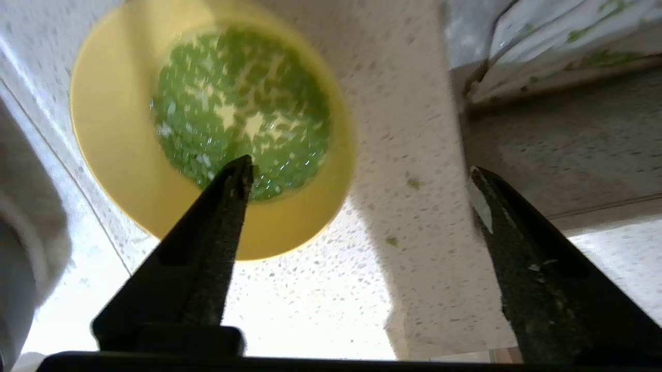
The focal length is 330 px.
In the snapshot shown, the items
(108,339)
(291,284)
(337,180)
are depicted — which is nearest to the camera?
(108,339)

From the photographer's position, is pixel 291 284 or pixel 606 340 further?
pixel 291 284

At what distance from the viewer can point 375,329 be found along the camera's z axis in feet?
0.841

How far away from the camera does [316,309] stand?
0.253 meters

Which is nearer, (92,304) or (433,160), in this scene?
(433,160)

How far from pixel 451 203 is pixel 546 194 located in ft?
0.301

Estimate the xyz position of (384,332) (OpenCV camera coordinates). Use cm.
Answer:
(4.1, 11.3, 25.7)

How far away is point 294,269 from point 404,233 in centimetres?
8.4

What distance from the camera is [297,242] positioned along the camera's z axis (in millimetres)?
184

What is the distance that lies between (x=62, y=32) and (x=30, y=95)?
0.157ft

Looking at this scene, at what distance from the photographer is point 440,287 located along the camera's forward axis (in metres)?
0.231

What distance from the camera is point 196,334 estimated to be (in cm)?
6.0

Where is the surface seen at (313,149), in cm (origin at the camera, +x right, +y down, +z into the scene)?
(-1.0, -2.1, 19.0)

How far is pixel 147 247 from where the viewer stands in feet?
0.812

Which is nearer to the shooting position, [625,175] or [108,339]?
[108,339]

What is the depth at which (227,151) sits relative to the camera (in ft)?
0.644

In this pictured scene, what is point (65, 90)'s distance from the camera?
198 millimetres

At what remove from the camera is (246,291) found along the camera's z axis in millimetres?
251

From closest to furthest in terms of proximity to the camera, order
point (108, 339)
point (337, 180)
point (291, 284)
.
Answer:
point (108, 339) → point (337, 180) → point (291, 284)

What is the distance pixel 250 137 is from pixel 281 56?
48 millimetres

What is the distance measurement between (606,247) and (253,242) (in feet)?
0.712

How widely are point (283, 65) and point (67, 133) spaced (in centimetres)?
15.0

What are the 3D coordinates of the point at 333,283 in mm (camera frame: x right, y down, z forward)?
(1, 70, 241)
